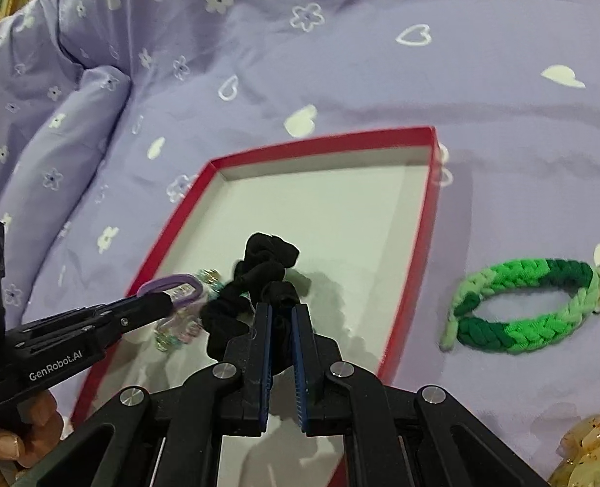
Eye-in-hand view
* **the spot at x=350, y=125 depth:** 0.24 meters
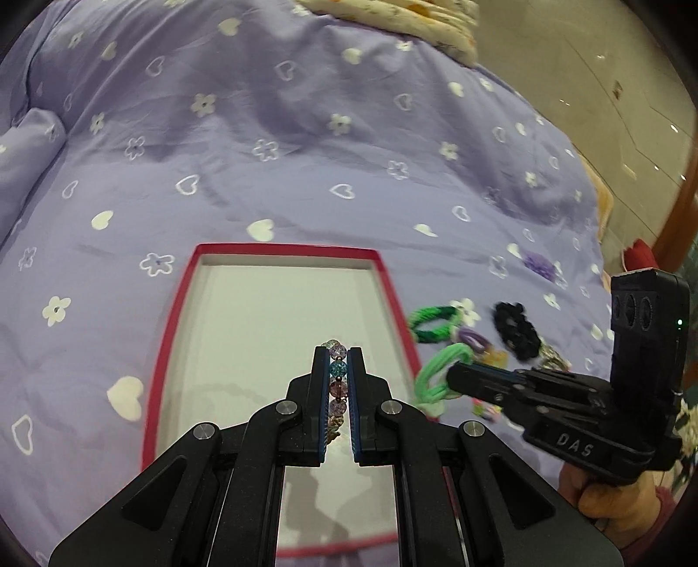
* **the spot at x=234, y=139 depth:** 0.37 meters
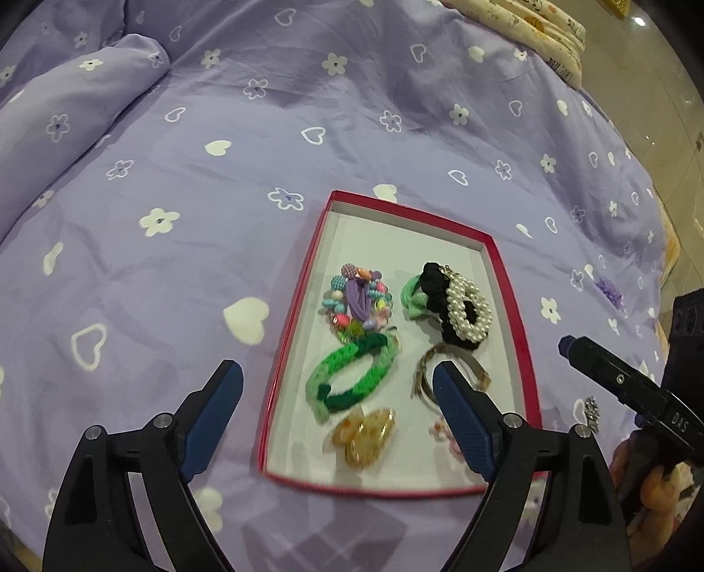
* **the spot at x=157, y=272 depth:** 0.20 meters
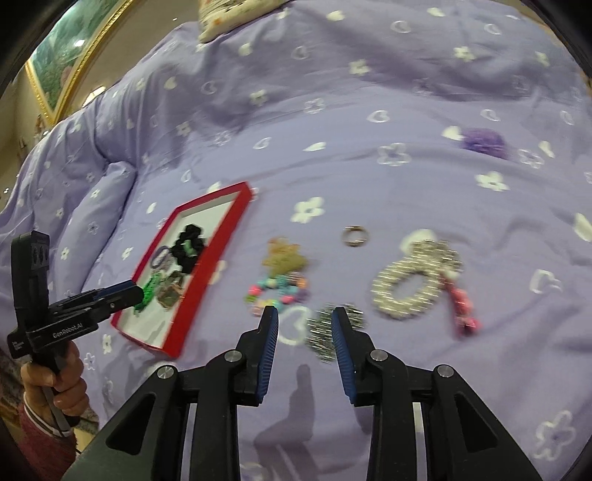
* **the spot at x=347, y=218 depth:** 0.25 meters
